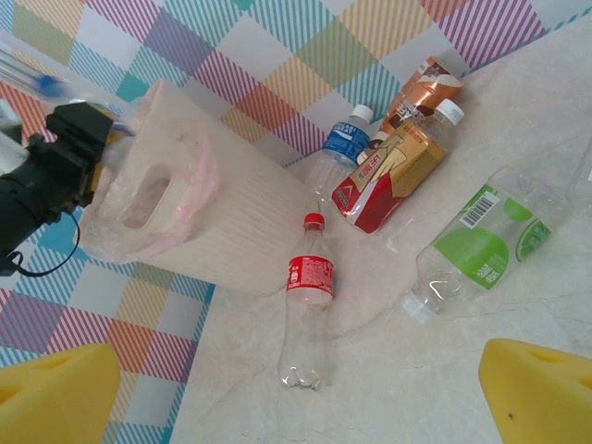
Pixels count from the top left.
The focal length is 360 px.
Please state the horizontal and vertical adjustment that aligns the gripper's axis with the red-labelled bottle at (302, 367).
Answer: right 1.1 cm / down 27.0 cm
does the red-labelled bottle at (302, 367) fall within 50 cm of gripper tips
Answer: yes
